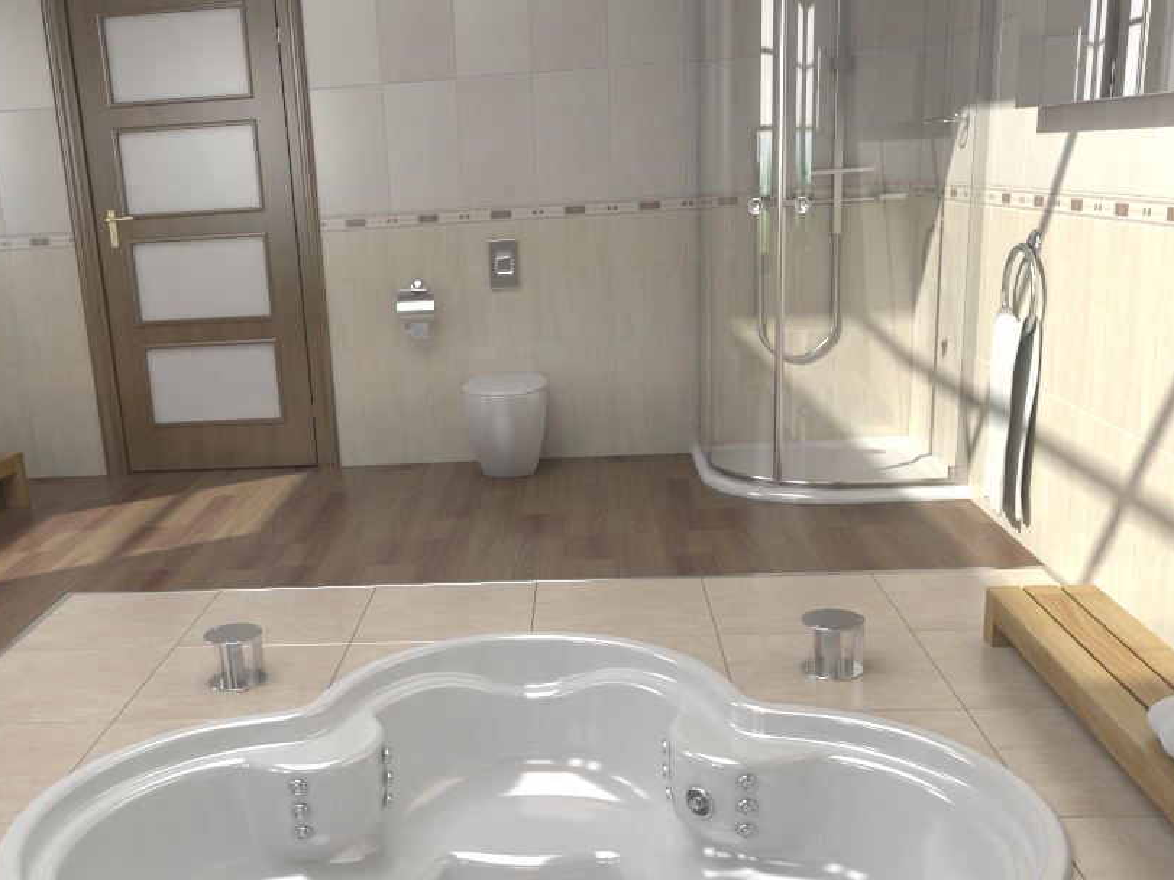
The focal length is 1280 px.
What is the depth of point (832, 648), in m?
3.079
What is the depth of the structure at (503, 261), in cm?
534.6
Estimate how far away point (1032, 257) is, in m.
3.828
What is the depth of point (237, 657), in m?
3.248
